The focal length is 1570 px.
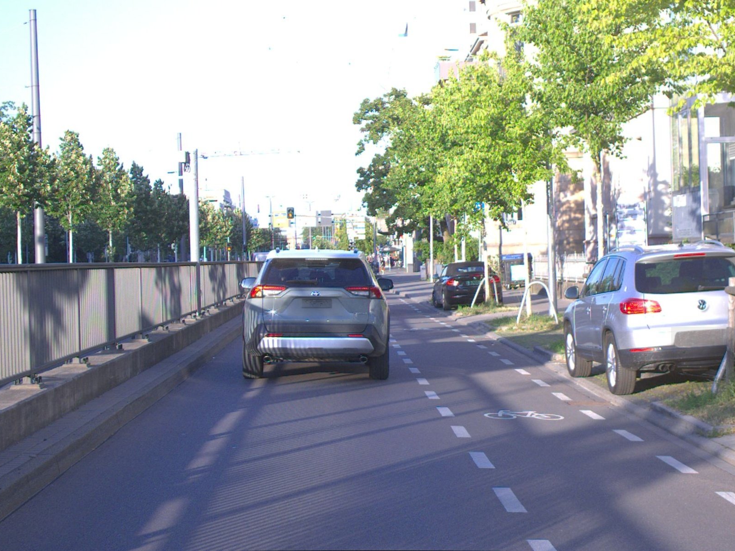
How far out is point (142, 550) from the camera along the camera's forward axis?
8231 mm

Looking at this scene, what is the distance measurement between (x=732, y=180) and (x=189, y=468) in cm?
2972

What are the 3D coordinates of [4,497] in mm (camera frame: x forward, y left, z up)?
(9055, 2089, -1272)

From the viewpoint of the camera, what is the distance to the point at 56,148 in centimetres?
4842

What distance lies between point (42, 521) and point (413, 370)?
12.9m

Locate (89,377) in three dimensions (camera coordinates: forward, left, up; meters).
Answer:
(14.24, 2.52, -0.92)

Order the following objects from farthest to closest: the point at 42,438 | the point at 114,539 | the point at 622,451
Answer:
the point at 622,451 → the point at 42,438 → the point at 114,539

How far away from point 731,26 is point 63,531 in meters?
8.72

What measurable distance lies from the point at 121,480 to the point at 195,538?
7.30 ft

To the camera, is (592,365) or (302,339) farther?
(592,365)

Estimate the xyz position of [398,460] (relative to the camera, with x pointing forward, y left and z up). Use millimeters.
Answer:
(11934, -232, -1392)

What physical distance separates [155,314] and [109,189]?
3959cm

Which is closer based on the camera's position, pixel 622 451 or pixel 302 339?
pixel 622 451

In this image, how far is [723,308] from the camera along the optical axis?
17219 millimetres

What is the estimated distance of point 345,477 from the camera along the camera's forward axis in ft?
36.3

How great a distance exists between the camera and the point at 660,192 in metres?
45.5

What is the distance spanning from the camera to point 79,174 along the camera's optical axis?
58318mm

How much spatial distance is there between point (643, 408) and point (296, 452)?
5.40 meters

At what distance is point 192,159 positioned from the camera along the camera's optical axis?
28.4 meters

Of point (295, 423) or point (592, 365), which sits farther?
point (592, 365)

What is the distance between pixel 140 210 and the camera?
68.5 m

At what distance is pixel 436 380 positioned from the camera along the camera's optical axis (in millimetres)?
20023

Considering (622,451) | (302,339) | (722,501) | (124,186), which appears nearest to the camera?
(722,501)
